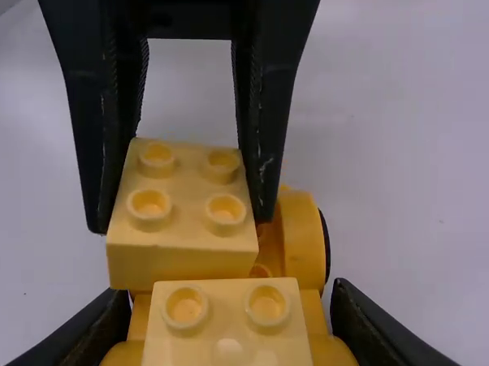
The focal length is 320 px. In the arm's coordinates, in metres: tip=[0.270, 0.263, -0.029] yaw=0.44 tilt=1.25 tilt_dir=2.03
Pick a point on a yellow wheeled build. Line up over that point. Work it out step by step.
Yellow wheeled build: pixel (304, 236)
Where the gripper would land: (232, 298)
Offset right in the picture ~ 0.021 m
Offset up in the picture ~ 0.009 m
Picture right, in the arm's axes = (cos(yaw), sin(yaw)) = (cos(0.44), sin(0.44)) = (0.905, 0.426)
Picture up, in the arm's axes = (-sin(yaw), cos(yaw)) = (-0.426, 0.905)
Move = offset right * picture right + offset up * picture up = 0.021 * (0.905, 0.426) + 0.009 * (-0.426, 0.905) = (0.015, 0.017) m
Goal = tip + move = (0.270, 0.263) + (0.015, 0.017) = (0.285, 0.280) m
Distance to move = sqrt(0.015**2 + 0.017**2) = 0.023 m
Lined up already (within 0.02 m)? 0.023 >= 0.02, so no
